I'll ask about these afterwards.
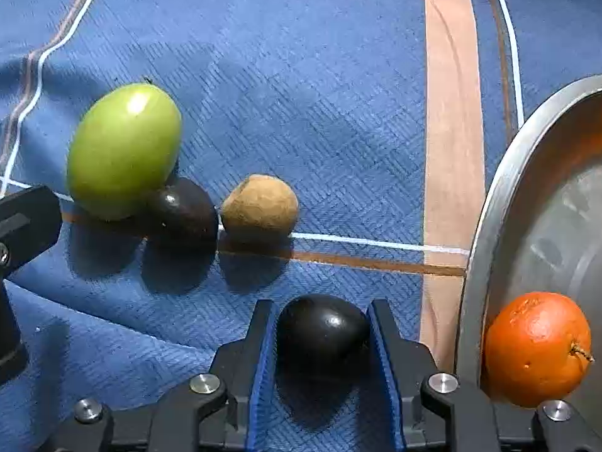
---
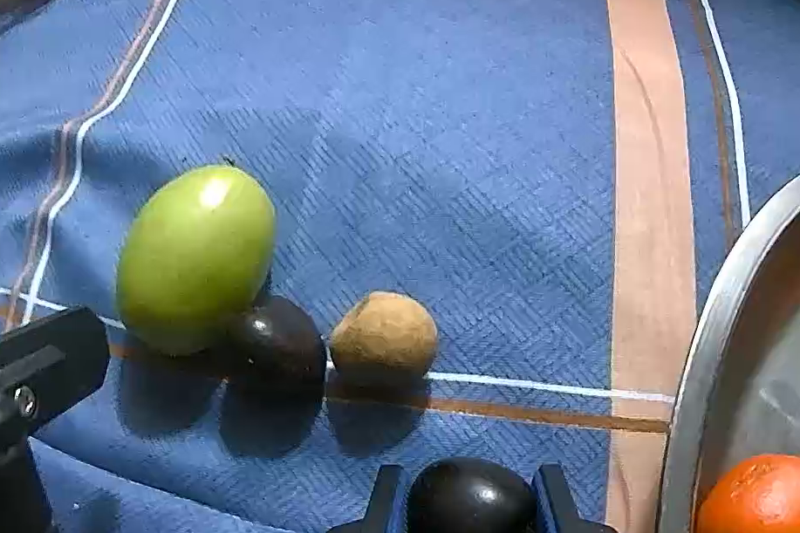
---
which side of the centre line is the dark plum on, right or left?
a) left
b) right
a)

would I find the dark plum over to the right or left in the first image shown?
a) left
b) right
a)

